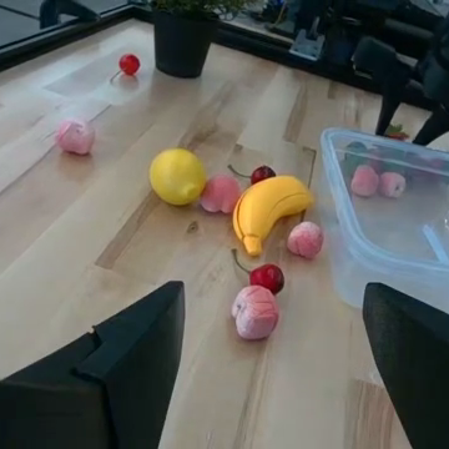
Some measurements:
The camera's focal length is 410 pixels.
Prompt: In a left-right flipped copy of this picture, which side would the lemon be on relative to the yellow banana, right or left?
Response: right

Prompt: In the camera's view, would moving the gripper a little to the right bring it sideways nearer to the lemon?
Response: no

